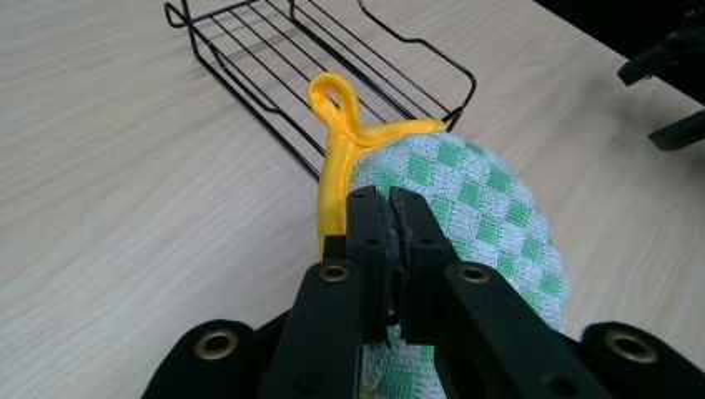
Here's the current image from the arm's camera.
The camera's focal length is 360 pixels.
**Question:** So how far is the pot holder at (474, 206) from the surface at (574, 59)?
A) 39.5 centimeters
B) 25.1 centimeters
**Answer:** A

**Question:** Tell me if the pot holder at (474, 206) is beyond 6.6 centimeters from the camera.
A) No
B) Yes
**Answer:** B

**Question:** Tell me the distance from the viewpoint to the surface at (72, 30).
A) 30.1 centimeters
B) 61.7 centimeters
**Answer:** A

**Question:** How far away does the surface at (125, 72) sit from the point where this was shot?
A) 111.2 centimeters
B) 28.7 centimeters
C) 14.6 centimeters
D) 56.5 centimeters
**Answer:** B

